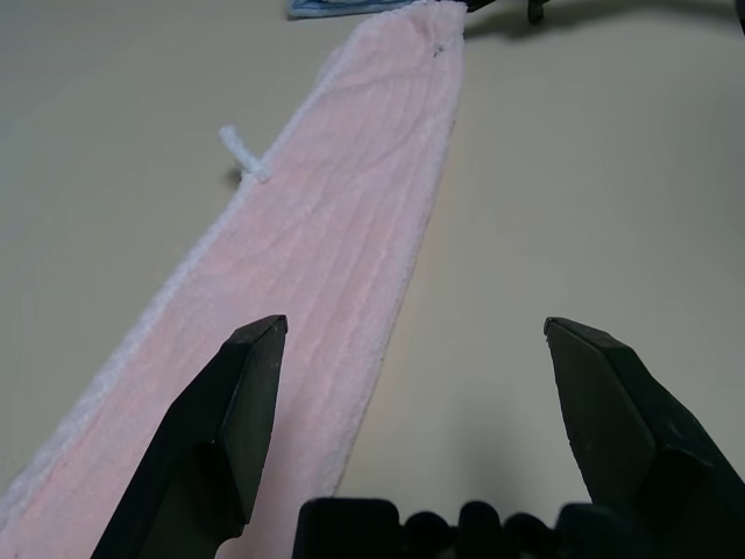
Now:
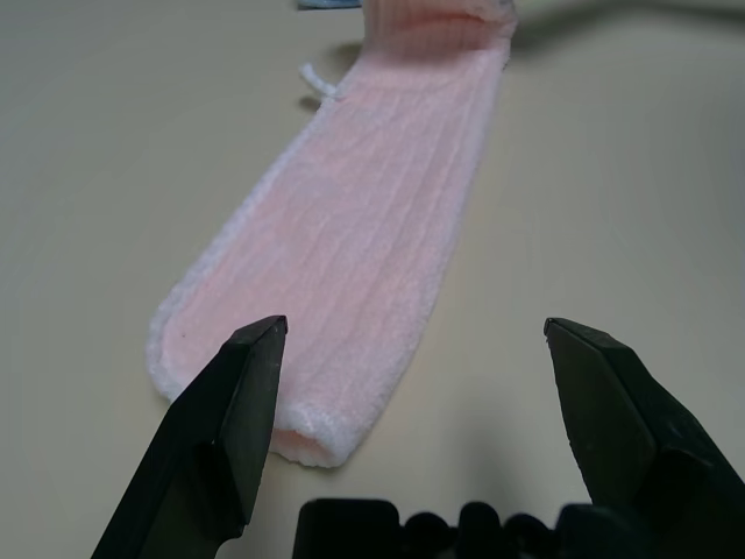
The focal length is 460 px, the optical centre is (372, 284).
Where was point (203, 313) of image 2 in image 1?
[58, 503]
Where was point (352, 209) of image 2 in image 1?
hidden
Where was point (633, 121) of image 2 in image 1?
[598, 201]
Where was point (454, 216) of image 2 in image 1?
[377, 346]
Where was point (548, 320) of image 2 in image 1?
on the gripper
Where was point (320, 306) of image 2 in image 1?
hidden
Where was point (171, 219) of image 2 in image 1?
[58, 342]
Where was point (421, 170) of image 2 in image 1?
[345, 280]
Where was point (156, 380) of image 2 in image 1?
out of view
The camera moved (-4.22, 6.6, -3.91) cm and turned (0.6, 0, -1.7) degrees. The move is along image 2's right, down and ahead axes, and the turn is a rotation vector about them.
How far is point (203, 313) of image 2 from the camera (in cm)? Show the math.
In image 1: (58, 503)
Lens distortion: small
Corrected for the turn = (58, 503) rotated by (-0.6, 0, 1.7) degrees = (50, 499)
Parallax in y = 499 - 313 = 186 px
Pixels from centre = 499 - 284 = 215 px
Depth = (focal length * move down - pixels from centre * move ahead) / parallax = (460 * 6.6 - 215 * (-3.91)) / 186 = (3036 - (-840.65)) / 186 = 3876.65 / 186 = 20.8 cm
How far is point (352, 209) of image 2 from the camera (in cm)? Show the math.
In image 1: hidden, so can't triangulate
Estimated depth ~ 24.7 cm
